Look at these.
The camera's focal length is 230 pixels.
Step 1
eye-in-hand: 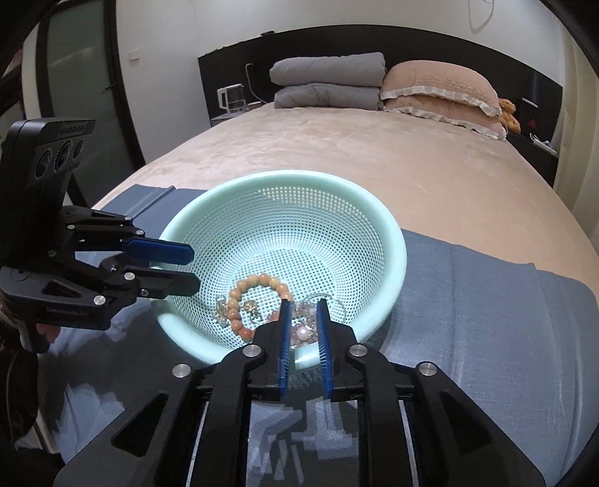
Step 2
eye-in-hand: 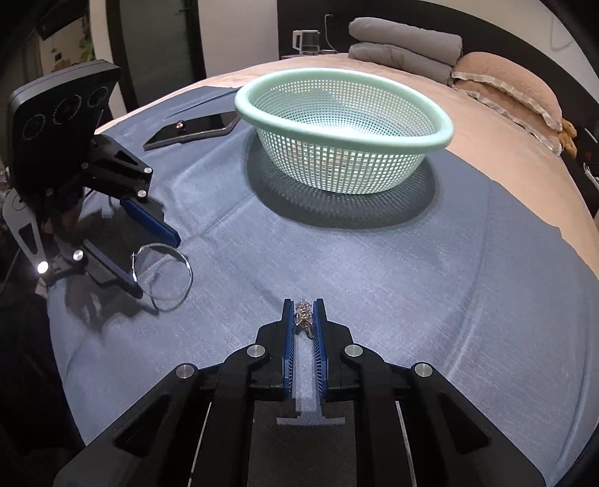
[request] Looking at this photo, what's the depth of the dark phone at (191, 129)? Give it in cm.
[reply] 28.4 centimetres
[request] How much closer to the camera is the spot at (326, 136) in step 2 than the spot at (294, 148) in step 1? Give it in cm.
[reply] 40.6 centimetres
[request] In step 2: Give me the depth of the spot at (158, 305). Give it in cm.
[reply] 13.7 centimetres
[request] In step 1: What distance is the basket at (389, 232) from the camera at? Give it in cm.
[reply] 17.2 centimetres
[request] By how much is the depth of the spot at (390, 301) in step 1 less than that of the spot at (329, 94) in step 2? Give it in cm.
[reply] 12.1 centimetres
